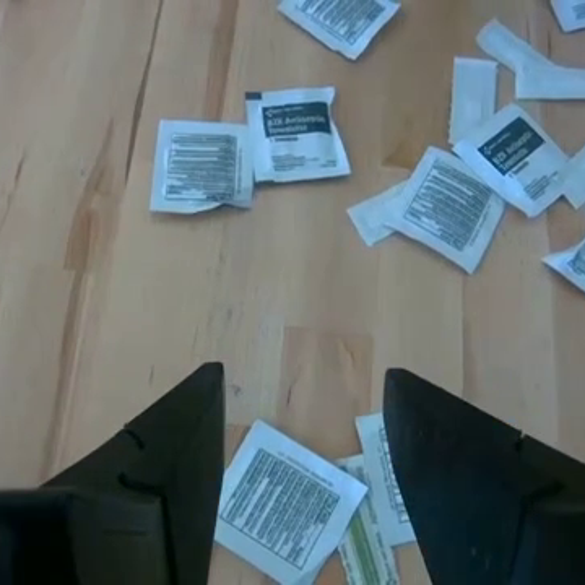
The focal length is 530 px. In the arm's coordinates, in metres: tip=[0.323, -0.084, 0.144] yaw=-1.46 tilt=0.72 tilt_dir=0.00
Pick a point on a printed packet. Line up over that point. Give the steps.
Printed packet: pixel (278, 498)
Going straight down, the gripper lands at: (260, 446)
Offset right in the image ≈ 0.008 m
Offset up in the image ≈ -0.022 m
Image right, in the arm's axes = (cos(yaw), sin(yaw)) = (cos(-1.46), sin(-1.46)) = (0.111, -0.994)
Image up, in the arm's axes = (-sin(yaw), cos(yaw)) = (0.994, 0.111)
Move = offset right × image right + offset up × image up = 0.008 × (0.111, -0.994) + (-0.022) × (0.994, 0.111) = (-0.021, -0.010) m
Target = tip + move = (0.323, -0.084) + (-0.021, -0.010) = (0.302, -0.094) m
Distance to move = √((-0.021)² + (-0.010)²) = 0.023 m
Lined up already (within 0.02 m)? 0.023 ≥ 0.02, so no
